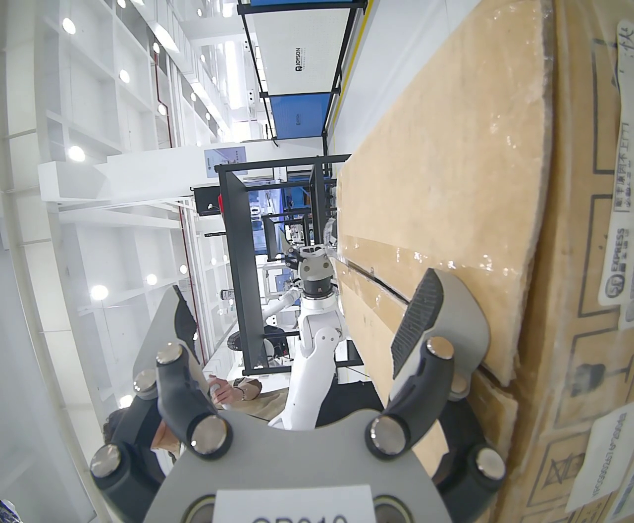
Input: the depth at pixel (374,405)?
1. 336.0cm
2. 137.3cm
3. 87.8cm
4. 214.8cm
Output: 3.
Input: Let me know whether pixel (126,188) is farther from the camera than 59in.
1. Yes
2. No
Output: 1.
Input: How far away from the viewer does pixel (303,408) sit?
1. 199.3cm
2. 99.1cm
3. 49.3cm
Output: 3.
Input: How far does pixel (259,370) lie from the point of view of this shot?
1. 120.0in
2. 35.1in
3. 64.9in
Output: 2.
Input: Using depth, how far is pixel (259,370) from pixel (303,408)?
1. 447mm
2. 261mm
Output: 1.
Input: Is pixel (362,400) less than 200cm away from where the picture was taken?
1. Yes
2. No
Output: 1.
